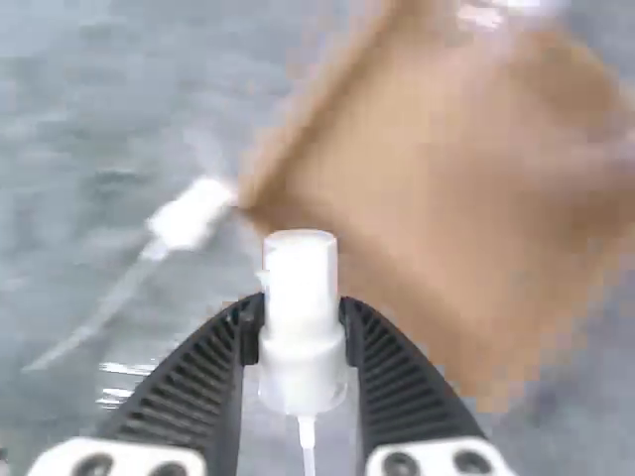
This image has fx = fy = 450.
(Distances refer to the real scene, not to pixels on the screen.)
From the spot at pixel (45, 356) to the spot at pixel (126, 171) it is 12 cm.
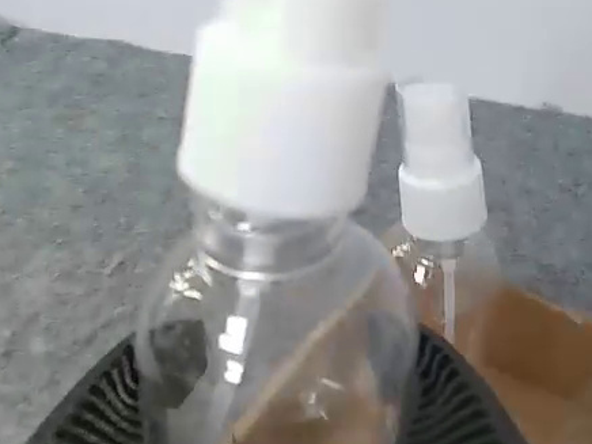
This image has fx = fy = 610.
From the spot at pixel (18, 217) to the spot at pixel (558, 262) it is 27 cm.
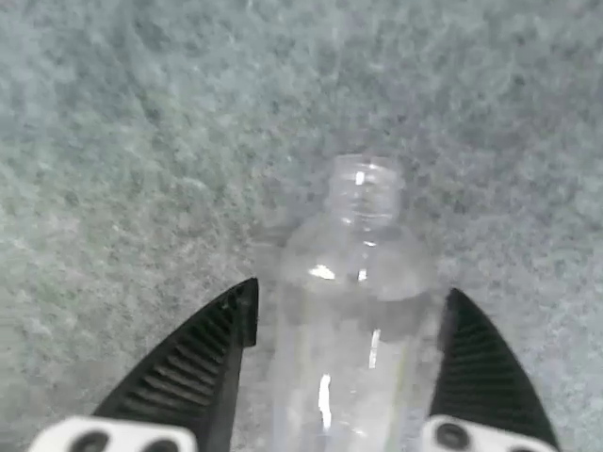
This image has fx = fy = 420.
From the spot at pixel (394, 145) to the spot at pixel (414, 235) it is 3 cm.
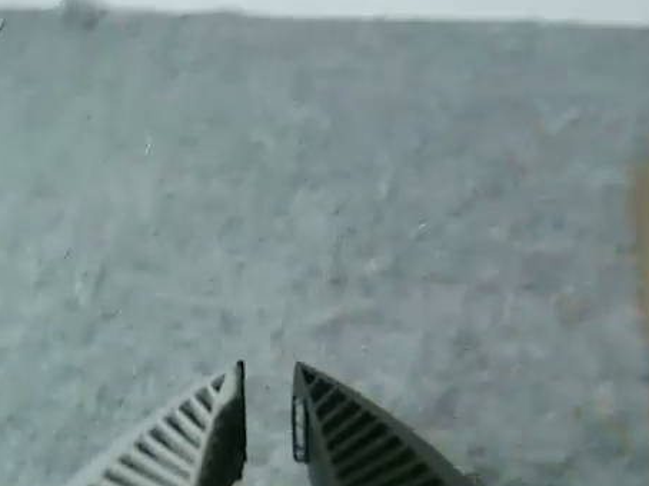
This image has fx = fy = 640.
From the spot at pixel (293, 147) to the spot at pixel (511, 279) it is 12 cm.
